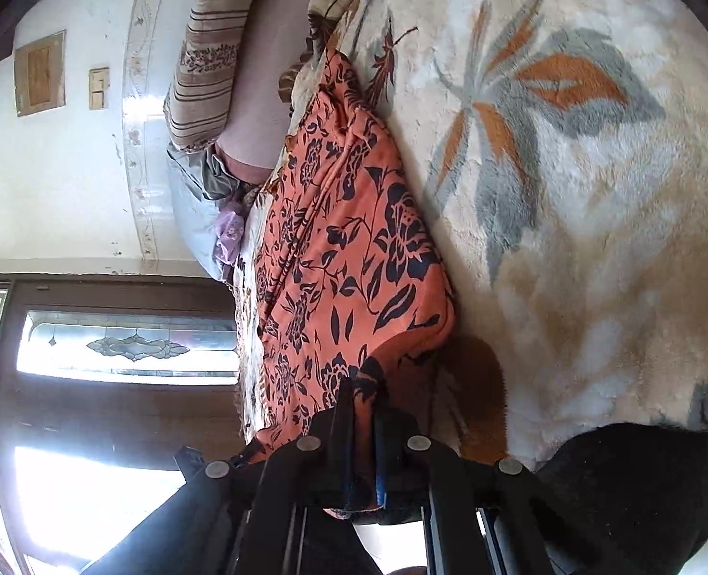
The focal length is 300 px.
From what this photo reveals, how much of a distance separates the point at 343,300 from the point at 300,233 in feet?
0.563

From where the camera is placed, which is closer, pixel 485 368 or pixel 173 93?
pixel 485 368

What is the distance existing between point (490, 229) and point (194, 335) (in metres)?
1.503

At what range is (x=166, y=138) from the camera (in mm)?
820

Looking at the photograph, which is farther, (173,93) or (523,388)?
(173,93)

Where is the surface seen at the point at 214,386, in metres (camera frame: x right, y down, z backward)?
(-0.661, 0.458, -1.224)

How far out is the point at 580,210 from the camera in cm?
7.9

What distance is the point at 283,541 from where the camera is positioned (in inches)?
1.59

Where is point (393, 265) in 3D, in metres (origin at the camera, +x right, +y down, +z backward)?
(0.025, -0.014, -0.184)

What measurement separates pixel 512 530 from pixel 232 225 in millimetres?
915

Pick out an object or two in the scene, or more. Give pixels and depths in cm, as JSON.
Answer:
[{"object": "orange garment", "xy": [354, 236], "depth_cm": 24.4}, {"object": "blanket", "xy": [570, 207], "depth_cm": 8.3}]

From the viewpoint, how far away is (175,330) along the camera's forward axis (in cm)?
128.4

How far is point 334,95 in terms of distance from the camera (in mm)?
299

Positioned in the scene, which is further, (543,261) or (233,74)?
(233,74)

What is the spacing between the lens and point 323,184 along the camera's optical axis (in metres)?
0.322

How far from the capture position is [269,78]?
20.28 inches

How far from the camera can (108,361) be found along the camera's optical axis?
1039 millimetres

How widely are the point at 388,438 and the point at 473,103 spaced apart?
16.0 cm
